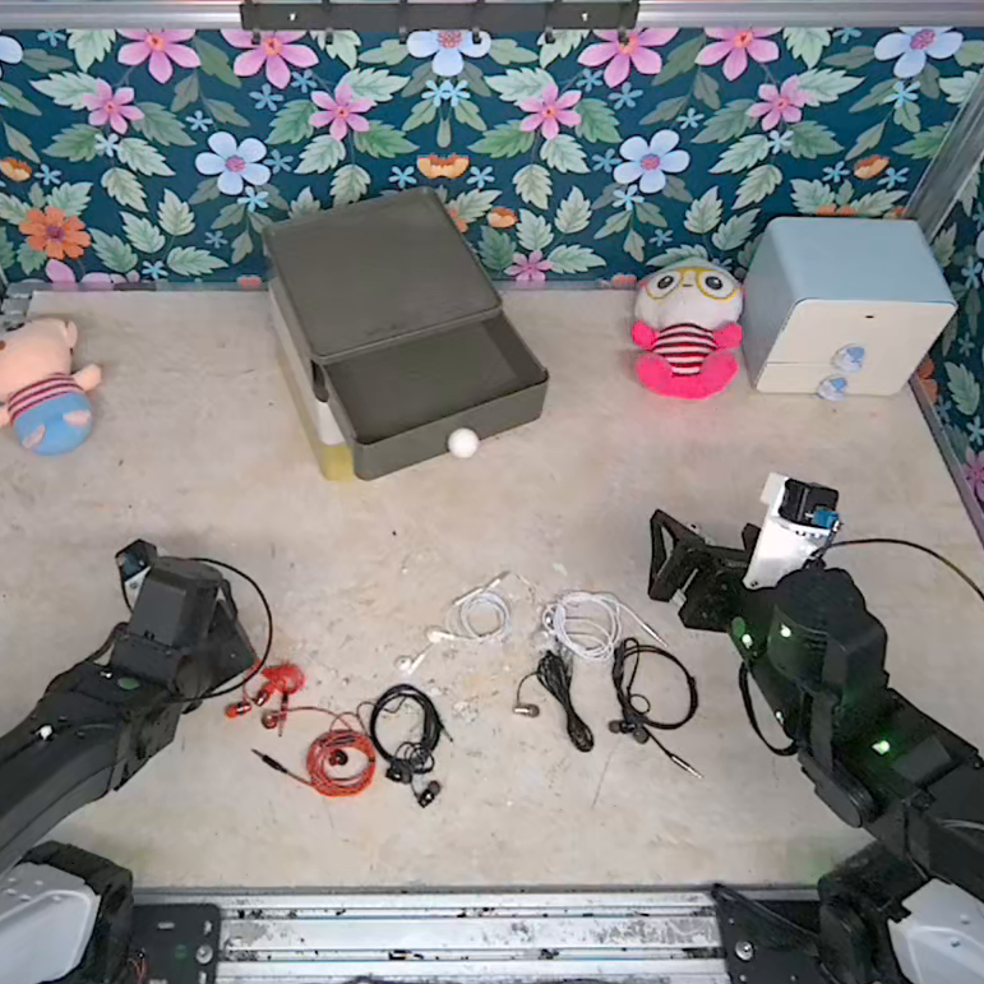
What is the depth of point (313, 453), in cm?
105.5
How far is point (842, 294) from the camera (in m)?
1.005
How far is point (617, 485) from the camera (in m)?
1.039
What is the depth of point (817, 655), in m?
0.613
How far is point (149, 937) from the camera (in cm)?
76.1
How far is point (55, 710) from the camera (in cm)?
60.1
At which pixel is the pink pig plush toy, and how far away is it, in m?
(24, 364), 1.057 m
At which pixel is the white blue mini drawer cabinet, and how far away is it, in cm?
(831, 308), 100.8 cm
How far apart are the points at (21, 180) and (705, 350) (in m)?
0.840
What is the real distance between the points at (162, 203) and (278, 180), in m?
0.152
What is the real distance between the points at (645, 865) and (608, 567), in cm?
28.1
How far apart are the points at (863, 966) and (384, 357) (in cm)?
59.8
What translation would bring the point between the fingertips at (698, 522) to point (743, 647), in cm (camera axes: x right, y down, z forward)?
-0.6, 7.5, -12.1
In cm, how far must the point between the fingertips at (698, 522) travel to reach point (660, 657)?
16.7
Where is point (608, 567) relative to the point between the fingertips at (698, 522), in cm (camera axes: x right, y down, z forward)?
-4.5, 7.1, 15.2
